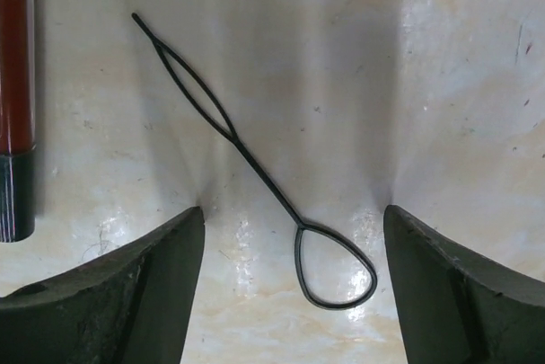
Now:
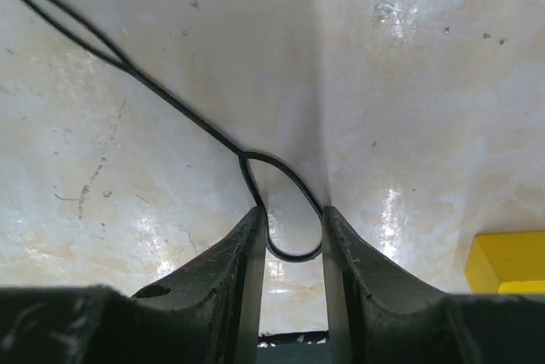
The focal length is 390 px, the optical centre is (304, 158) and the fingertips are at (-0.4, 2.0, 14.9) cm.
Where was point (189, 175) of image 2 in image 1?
[271, 239]
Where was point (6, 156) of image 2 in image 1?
[113, 208]
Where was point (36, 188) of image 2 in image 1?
[130, 236]
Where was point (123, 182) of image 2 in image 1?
[210, 239]
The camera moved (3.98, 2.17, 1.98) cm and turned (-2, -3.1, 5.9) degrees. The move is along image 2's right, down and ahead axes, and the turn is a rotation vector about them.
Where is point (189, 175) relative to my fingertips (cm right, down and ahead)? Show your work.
Same point in image 1: (271, 239)
Lens distortion: small
Corrected for the turn = (271, 239) rotated by (2, 3.1, -5.9) degrees = (300, 227)
Shift in x = 300 - 189 = 111 px
Pixels from centre = 300 - 304 = -4 px
Depth = (focal length · move right - pixels from centre · move ahead) / shift = (390 · 3.98 - (-4) · 1.98) / 111 = (1552.2 - (-7.92)) / 111 = 1560.12 / 111 = 14.1 cm
Right of the camera = (x - centre x) · depth / focal length = (189 - 304) · 14.1 / 390 = -4.2 cm
Down from the camera = (y - centre y) · depth / focal length = (175 - 158) · 14.1 / 390 = 0.6 cm
Offset = (right, down, depth) - fingertips = (-4.2, 0.6, 14.1) - (-0.4, 2.0, 14.9) = (-3.8, -1.4, -0.8) cm
Is that point where the fingertips would close? maybe
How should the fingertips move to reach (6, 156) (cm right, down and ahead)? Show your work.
Same point in image 1: (113, 208)
Lens distortion: small
Corrected for the turn = (113, 208) rotated by (2, 3.1, -5.9) degrees = (145, 211)
Shift in x = 145 - 6 = 139 px
Pixels from centre = 145 - 304 = -159 px
Depth = (focal length · move right - pixels from centre · move ahead) / shift = (390 · 3.98 - (-159) · 1.98) / 139 = (1552.2 - (-314.82)) / 139 = 1867.02 / 139 = 13.4 cm
Right of the camera ≈ -10.4 cm
Down from the camera ≈ -0.1 cm
Offset = (right, down, depth) - fingertips = (-10.4, -0.1, 13.4) - (-0.4, 2.0, 14.9) = (-10.0, -2.1, -1.5) cm
Is that point where the fingertips would close? no
